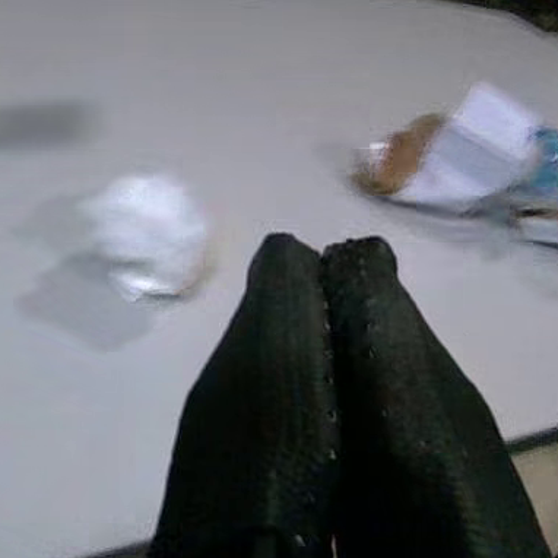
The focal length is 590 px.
1. Does the width of the white tissue at 151,227 exceed 3 cm?
Yes.
